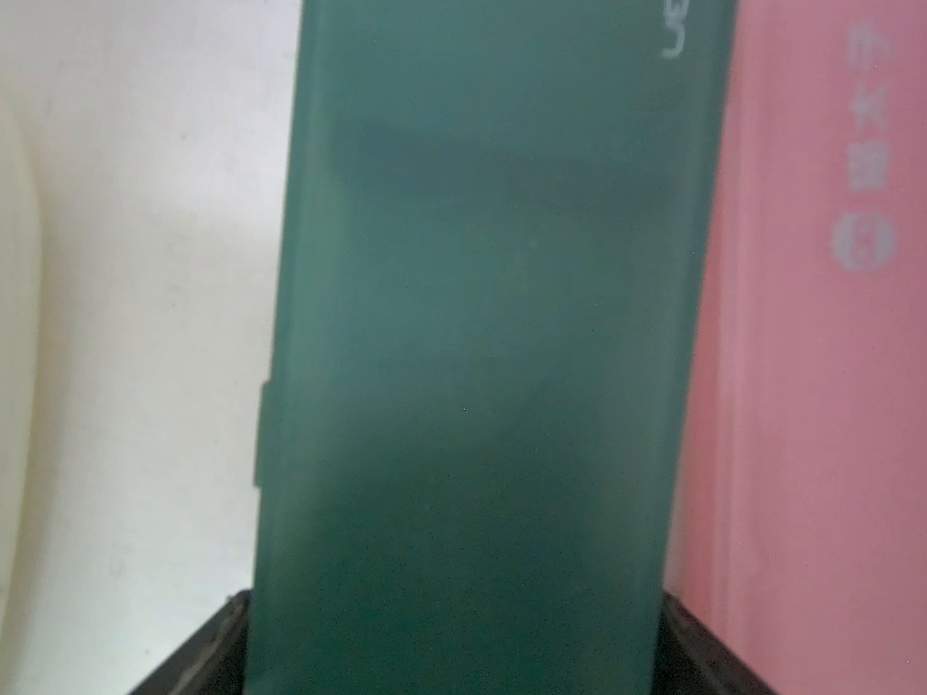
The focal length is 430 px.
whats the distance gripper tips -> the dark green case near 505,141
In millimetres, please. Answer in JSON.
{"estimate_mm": 91}
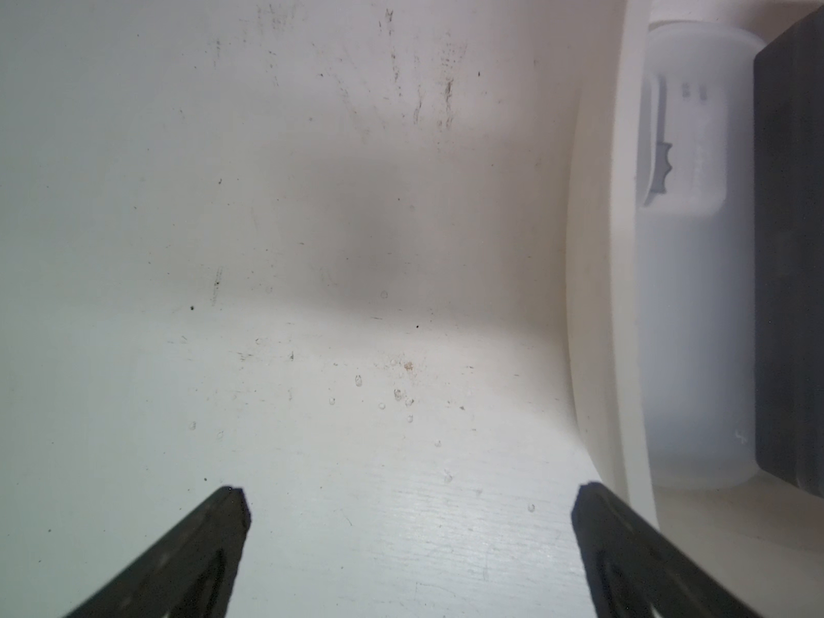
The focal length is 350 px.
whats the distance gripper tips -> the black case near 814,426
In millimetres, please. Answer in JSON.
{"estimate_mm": 175}
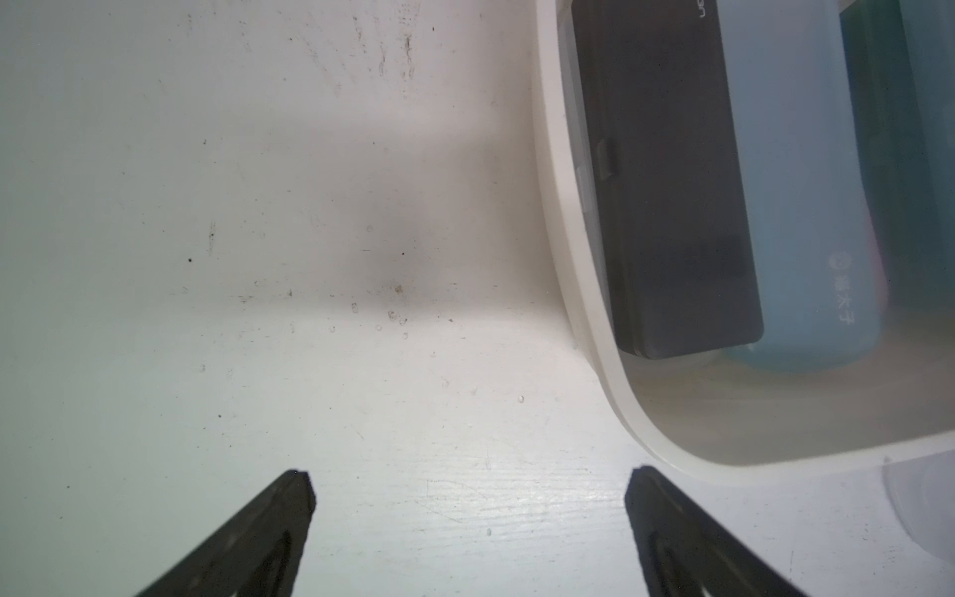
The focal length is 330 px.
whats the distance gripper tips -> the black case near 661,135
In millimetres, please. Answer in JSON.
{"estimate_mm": 178}
